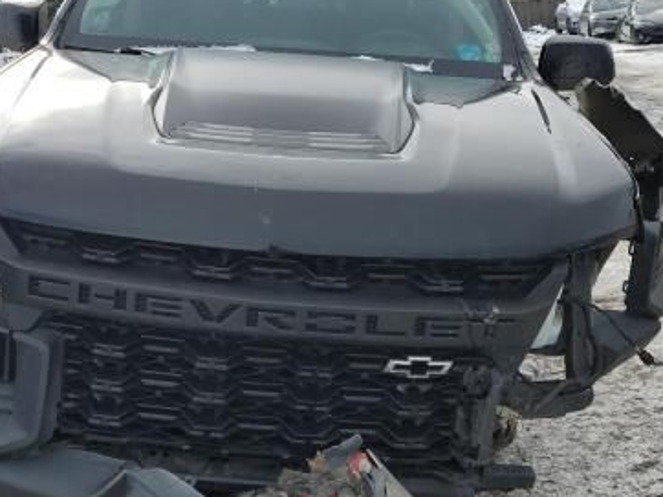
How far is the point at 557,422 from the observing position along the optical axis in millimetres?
3468

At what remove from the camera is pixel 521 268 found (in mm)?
1992

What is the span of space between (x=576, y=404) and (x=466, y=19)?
1614 millimetres

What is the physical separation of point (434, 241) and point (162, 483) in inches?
27.2

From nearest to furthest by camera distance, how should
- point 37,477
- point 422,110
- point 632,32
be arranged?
point 37,477 < point 422,110 < point 632,32

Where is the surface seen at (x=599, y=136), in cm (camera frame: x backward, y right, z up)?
(-251, 67, 28)

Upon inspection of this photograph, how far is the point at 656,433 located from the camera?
334 centimetres

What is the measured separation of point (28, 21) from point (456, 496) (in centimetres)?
238

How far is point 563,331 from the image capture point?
7.16ft

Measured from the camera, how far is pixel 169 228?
6.02 ft

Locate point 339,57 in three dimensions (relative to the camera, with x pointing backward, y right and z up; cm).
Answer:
(-295, 2, 57)

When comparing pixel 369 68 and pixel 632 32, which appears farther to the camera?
pixel 632 32

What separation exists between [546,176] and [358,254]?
515mm

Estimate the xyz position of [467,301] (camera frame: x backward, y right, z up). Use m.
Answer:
(-1.95, 0.27, -0.11)

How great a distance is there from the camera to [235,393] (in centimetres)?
193

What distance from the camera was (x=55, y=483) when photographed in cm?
186

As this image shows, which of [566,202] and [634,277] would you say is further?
[634,277]

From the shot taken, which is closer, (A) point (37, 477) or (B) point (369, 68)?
(A) point (37, 477)

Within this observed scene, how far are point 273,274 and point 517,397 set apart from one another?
23.6 inches

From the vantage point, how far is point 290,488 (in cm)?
188

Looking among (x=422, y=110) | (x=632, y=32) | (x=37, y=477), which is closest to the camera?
(x=37, y=477)

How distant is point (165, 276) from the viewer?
73.5 inches

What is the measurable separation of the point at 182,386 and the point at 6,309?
0.38 m
